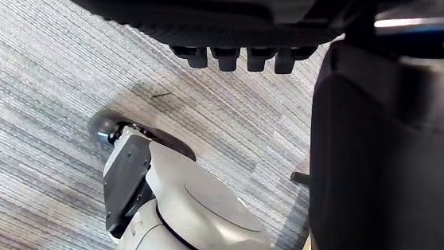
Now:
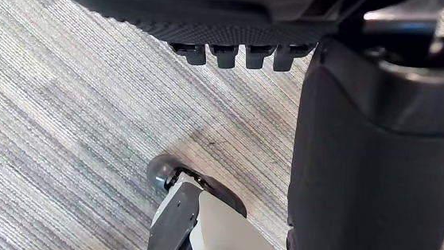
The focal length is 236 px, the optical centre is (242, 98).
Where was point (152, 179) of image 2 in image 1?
[95, 135]
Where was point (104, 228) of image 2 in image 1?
[53, 185]
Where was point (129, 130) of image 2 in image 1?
[60, 89]
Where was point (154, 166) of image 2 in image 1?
[95, 122]
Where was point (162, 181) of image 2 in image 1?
[105, 135]
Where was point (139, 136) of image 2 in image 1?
[73, 94]
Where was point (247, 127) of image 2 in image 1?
[190, 78]
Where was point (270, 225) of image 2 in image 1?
[219, 164]
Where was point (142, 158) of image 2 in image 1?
[81, 116]
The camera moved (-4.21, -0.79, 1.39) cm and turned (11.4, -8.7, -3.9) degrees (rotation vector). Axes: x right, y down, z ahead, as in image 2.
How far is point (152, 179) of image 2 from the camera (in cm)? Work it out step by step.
Same point in image 1: (95, 135)
Lens distortion: small
Corrected for the turn = (95, 135) rotated by (-11.4, 8.7, 3.9) degrees = (132, 171)
Parallax in x = 132 - 152 = -20 px
Pixels from centre = 132 - 242 = -110 px
Depth = (focal length · move right - pixels from centre · move ahead) / parallax = (236 · (-4.21) - (-110) · 1.39) / (-20) = (-993.56 - (-152.9)) / (-20) = -840.66 / (-20) = 42.0 cm
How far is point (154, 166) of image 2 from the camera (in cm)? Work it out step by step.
Same point in image 1: (95, 122)
Lens distortion: small
Corrected for the turn = (95, 122) rotated by (-11.4, 8.7, 3.9) degrees = (134, 159)
Parallax in x = 134 - 154 = -20 px
Pixels from centre = 134 - 242 = -108 px
Depth = (focal length · move right - pixels from centre · move ahead) / parallax = (236 · (-4.21) - (-108) · 1.39) / (-20) = (-993.56 - (-150.12)) / (-20) = -843.44 / (-20) = 42.2 cm
